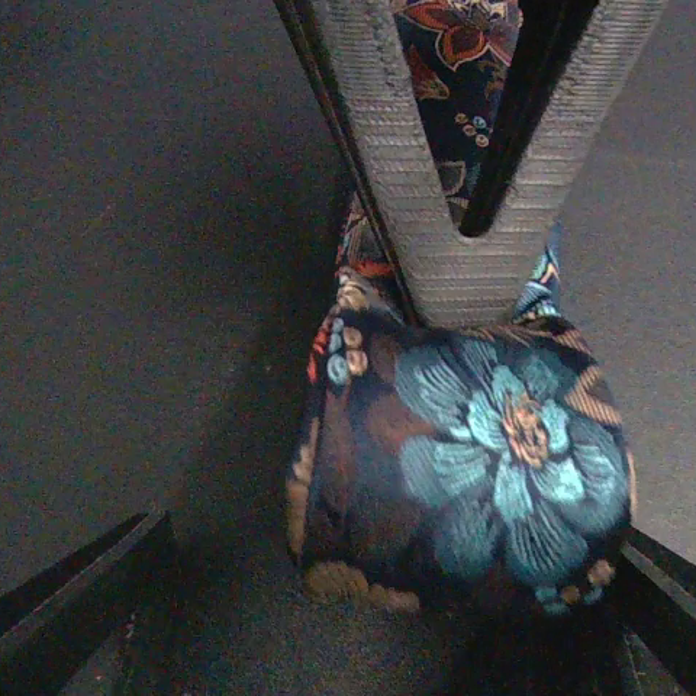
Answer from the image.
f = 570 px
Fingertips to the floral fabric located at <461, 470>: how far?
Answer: 3.3 cm
